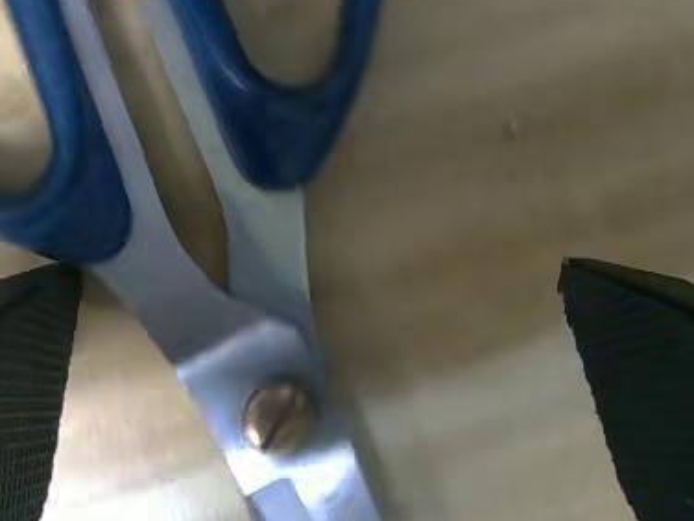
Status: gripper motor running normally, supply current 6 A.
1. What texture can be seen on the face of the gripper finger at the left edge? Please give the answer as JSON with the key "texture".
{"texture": "ridged"}
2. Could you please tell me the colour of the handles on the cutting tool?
Dark blue
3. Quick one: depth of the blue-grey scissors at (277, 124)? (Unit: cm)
around 9.9 cm
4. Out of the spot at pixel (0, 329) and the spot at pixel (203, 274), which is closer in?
the spot at pixel (0, 329)
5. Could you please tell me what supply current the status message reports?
The reported supply current is 6 A.
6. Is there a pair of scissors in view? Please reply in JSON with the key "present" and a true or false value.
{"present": true}
